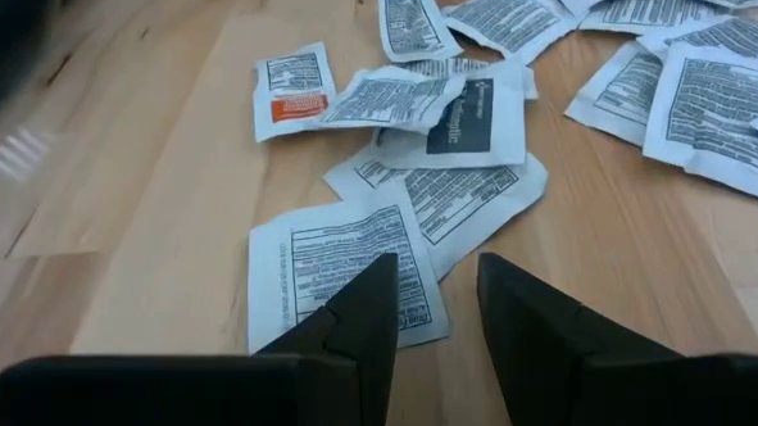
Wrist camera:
To aim straight at the thin white packet @ (295,91), how far up or down in the gripper's frame should the gripper travel?

I'd say 4 centimetres up.

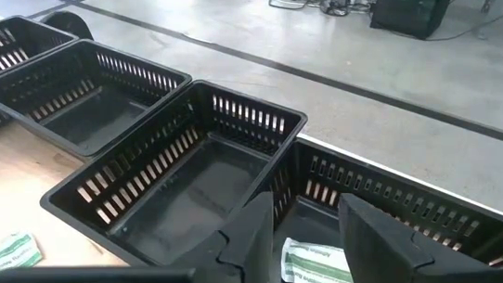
To aim straight at the green-striped packet @ (16,252), how far up or down in the gripper's frame should the gripper travel?

I'd say 9 centimetres down.

